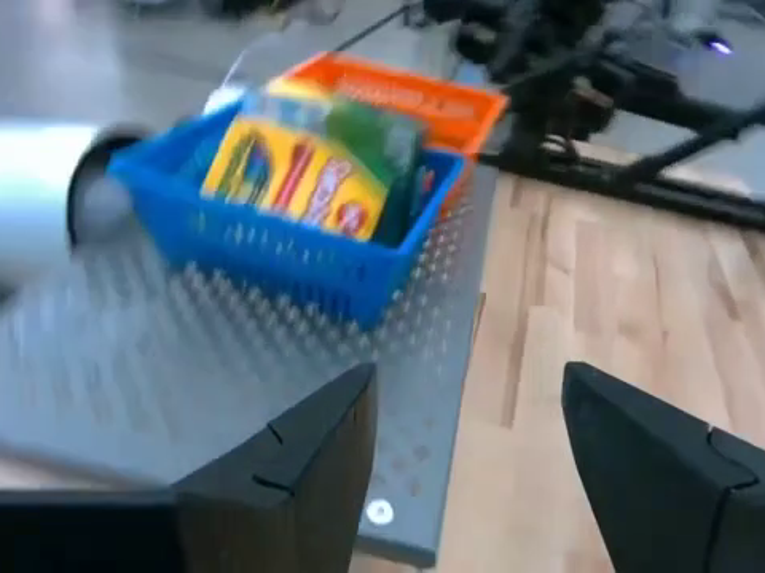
The distance from the fingertips to the blue basket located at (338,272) is 6 inches.
